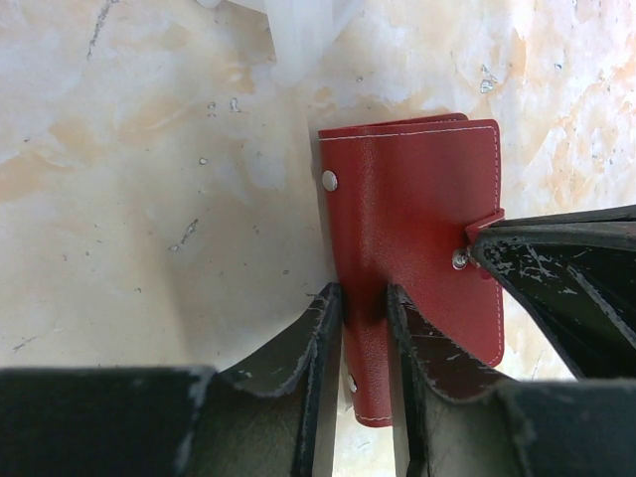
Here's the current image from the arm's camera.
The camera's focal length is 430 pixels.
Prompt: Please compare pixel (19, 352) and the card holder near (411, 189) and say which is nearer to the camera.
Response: pixel (19, 352)

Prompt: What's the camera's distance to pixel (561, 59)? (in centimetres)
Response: 20.6 cm

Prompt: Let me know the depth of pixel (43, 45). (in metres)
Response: 0.107 m

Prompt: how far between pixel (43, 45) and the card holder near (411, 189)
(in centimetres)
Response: 10.6 cm

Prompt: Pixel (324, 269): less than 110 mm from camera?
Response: nope

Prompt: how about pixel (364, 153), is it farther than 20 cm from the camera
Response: nope

